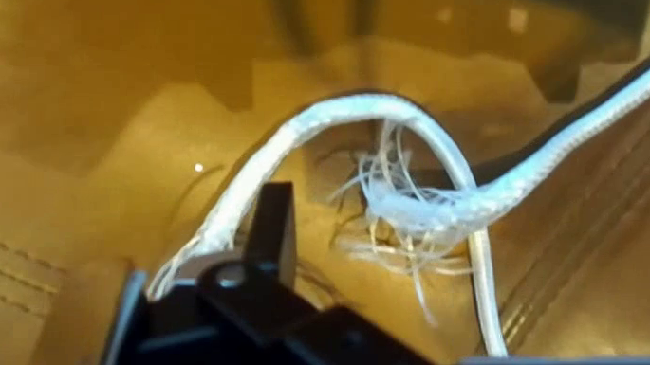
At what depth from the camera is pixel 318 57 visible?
0.626 feet

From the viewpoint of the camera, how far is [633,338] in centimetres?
22.0

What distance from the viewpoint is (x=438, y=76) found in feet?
0.619

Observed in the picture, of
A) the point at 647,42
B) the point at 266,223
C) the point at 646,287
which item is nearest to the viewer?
the point at 266,223

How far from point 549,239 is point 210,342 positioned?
5.14 inches

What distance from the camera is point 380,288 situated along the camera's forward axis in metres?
0.222

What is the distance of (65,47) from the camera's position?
0.196 m

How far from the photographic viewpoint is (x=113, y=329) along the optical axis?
10.4cm

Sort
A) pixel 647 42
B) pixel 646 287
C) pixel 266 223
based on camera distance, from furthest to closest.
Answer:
pixel 646 287, pixel 647 42, pixel 266 223

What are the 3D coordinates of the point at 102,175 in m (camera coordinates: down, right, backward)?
(-0.002, -0.064, -0.206)

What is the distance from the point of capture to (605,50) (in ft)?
0.588

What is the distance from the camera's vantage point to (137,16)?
0.190 metres

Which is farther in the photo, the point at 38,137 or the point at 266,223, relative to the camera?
the point at 38,137

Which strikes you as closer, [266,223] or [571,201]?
[266,223]

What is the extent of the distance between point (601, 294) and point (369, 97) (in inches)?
3.79

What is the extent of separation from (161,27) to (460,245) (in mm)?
107

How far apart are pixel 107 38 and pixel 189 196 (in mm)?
51

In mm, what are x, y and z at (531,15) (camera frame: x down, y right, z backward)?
(-44, 54, -178)

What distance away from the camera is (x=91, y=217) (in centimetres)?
20.7

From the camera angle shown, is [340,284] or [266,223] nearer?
[266,223]

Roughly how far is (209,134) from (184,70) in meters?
0.020

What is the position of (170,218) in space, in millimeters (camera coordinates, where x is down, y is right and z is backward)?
(10, -46, -211)

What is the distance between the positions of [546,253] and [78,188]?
140 millimetres
